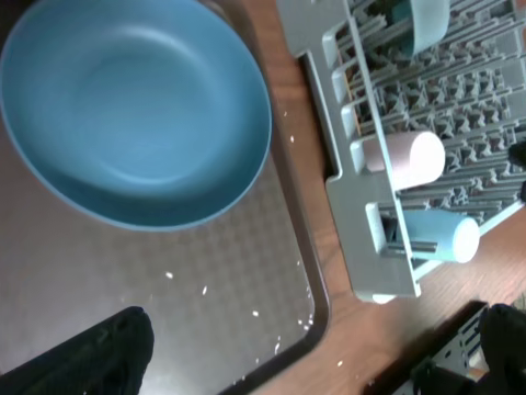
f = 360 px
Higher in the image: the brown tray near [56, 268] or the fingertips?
the brown tray near [56, 268]

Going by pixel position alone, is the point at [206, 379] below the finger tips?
yes

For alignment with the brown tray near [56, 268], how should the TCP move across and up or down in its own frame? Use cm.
left 20.4 cm / down 10.1 cm

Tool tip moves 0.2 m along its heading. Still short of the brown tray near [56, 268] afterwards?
no

